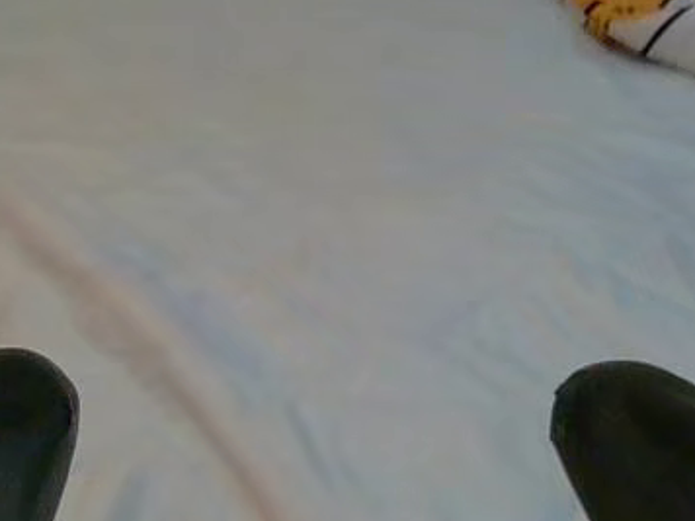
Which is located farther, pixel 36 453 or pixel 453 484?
pixel 453 484

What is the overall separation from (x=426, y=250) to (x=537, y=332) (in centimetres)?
8.2

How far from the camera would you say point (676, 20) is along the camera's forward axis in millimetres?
649

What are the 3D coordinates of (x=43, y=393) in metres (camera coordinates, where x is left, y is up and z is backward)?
(0.036, -0.016, -0.091)

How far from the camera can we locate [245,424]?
329 millimetres

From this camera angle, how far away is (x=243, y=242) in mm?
444

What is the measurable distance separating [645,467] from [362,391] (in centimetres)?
26.7

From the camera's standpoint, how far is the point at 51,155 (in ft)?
1.701

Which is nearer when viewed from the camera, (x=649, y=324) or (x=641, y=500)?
(x=641, y=500)

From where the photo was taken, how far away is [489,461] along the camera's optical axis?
12.71 inches

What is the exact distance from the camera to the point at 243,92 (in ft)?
2.019

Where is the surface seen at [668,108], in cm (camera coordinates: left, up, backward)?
(-22.5, 10.6, -60.2)

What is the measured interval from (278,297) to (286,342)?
3.6 cm

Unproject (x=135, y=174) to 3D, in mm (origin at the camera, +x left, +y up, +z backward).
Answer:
(135, 55, -503)

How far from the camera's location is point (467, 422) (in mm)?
340

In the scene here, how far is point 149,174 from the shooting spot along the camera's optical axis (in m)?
0.504

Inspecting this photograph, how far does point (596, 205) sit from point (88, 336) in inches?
11.87

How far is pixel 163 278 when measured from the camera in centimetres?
41.1

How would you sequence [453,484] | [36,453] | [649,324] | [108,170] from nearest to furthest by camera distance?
[36,453]
[453,484]
[649,324]
[108,170]

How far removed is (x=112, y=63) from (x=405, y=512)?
491 millimetres

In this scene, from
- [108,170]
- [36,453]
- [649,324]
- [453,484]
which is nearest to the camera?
[36,453]

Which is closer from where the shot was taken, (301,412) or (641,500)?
(641,500)

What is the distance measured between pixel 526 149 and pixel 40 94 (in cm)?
35.9
